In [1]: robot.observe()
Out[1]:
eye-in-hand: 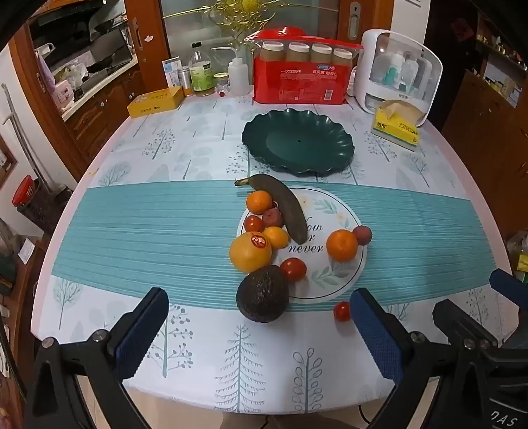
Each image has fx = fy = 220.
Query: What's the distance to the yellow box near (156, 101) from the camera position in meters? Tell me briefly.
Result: Depth: 0.556 m.
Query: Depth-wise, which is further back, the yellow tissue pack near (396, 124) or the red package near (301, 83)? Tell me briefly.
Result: The farther one is the red package.
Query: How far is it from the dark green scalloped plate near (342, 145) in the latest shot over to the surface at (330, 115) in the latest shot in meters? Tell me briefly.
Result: It's about 0.167 m.
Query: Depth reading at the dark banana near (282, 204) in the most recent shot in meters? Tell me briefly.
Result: It's about 0.322 m away.
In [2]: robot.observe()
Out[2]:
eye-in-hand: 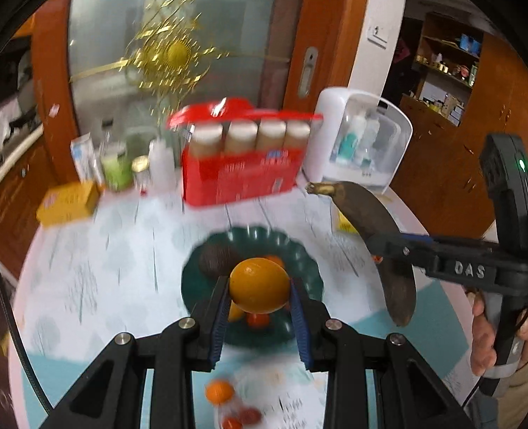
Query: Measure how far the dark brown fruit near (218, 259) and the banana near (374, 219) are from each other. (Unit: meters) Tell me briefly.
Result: Estimated: 0.234 m.
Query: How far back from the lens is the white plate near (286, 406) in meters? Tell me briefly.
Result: The white plate near (286, 406) sits about 0.218 m away.
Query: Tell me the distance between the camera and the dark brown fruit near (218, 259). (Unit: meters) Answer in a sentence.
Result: The camera is 0.322 m from the dark brown fruit near (218, 259).
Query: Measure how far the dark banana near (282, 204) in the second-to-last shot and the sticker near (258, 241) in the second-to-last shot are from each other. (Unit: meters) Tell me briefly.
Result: Estimated: 0.084 m.
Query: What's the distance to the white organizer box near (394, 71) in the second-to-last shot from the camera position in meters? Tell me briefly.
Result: I'd estimate 0.489 m.
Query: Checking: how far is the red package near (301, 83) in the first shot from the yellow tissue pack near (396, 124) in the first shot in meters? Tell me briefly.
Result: Somewhere around 0.278 m.
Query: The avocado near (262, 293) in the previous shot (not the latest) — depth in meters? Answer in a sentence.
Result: The avocado near (262, 293) in the previous shot (not the latest) sits about 0.219 m away.
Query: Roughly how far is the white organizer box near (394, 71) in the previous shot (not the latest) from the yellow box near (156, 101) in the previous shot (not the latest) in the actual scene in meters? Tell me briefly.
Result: The distance is about 0.769 m.
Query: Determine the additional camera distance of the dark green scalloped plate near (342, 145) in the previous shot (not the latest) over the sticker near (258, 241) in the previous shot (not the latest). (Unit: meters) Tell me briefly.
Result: Estimated 0.178 m.
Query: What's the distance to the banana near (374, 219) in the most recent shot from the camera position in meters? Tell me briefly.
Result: Roughly 0.172 m from the viewpoint.
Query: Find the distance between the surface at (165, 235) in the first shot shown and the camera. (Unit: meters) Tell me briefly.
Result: 0.321 m.
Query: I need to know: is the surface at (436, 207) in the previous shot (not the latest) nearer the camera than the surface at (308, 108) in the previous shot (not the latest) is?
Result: yes
